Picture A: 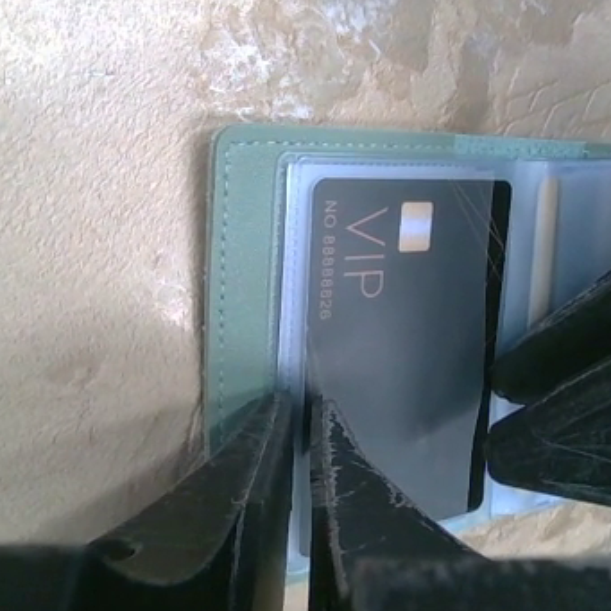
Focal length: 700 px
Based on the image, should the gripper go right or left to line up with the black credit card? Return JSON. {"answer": "right"}
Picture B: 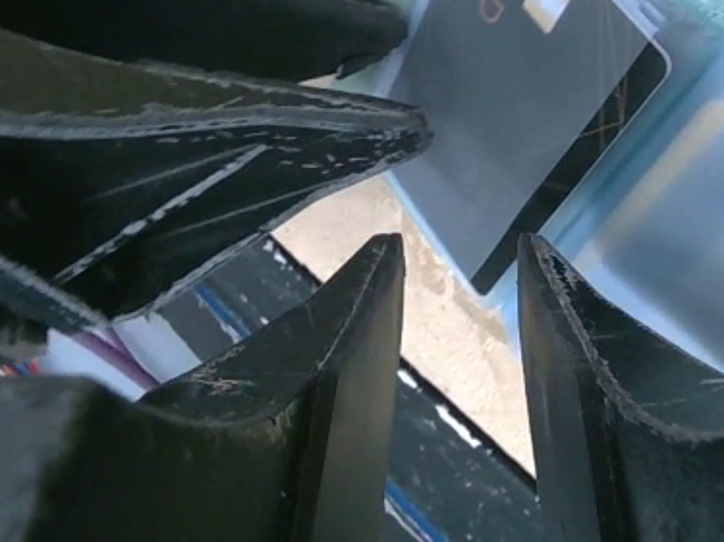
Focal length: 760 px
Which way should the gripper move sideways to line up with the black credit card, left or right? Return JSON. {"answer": "right"}
